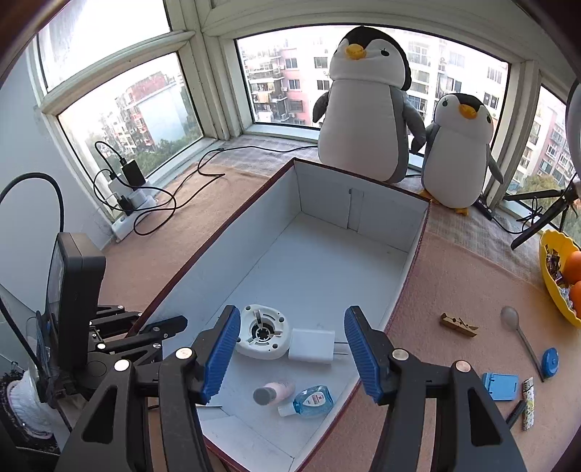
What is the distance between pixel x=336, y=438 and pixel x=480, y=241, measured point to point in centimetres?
36.9
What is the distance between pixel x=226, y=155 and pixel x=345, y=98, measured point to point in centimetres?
35.4
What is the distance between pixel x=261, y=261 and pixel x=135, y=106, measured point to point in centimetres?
51.5
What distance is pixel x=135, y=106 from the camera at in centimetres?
36.8
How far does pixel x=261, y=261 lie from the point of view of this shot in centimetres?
31.5
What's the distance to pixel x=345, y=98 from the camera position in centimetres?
29.6
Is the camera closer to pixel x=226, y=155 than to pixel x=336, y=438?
Nope.
